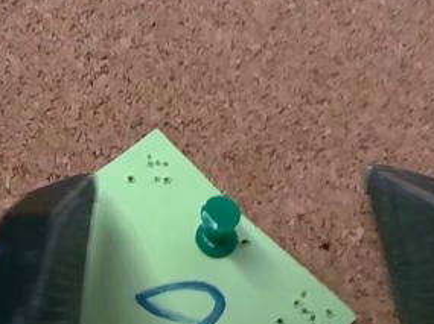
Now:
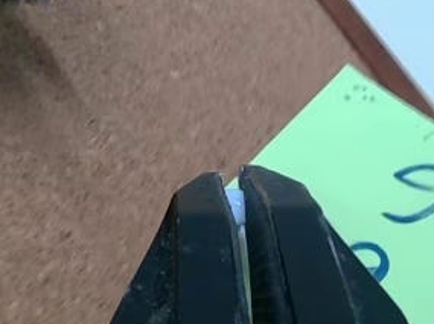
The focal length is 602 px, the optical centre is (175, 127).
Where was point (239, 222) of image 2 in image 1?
on the gripper
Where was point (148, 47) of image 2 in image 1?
out of view
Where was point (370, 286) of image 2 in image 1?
on the gripper
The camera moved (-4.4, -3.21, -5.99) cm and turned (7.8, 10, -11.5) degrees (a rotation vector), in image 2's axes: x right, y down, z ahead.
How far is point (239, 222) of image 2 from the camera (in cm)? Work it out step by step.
In image 1: it moves with the camera, so can't triangulate
Estimated depth ≈ 9.1 cm
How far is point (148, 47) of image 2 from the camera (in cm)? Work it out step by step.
In image 1: out of view, so can't triangulate
Estimated depth ≈ 23.7 cm
